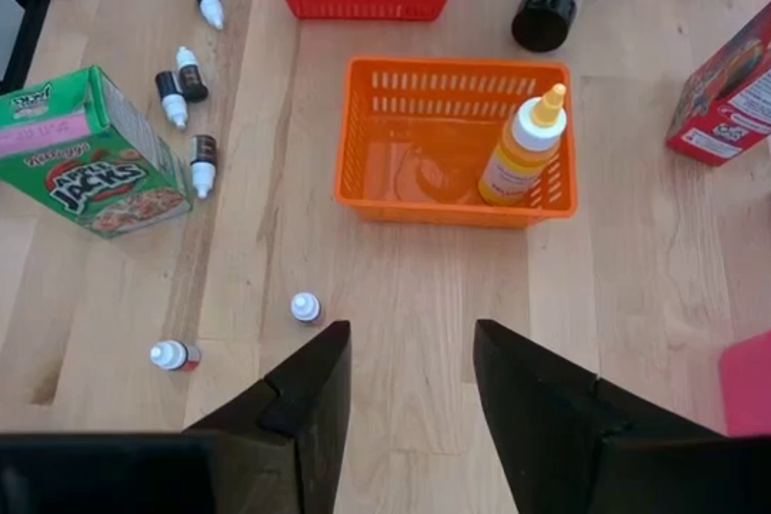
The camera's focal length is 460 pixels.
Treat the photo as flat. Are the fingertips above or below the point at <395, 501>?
above
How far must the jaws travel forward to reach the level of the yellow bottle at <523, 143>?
17.6 cm
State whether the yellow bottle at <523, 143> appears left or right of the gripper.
right
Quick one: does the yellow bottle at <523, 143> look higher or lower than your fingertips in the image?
higher
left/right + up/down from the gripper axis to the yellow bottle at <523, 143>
7.9 cm right; 2.6 cm up
